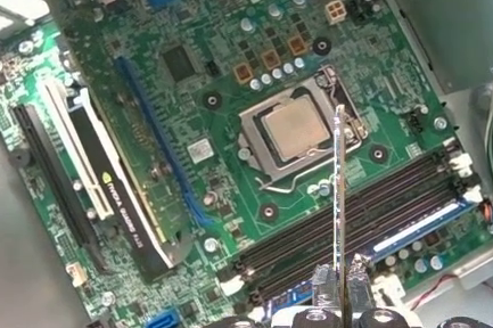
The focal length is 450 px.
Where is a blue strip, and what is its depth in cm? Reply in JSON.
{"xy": [125, 67], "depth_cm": 26.4}
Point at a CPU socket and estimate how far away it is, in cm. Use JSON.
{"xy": [287, 133], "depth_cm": 27.0}
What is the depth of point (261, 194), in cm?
27.3
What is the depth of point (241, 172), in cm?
27.3
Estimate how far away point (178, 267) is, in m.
0.266
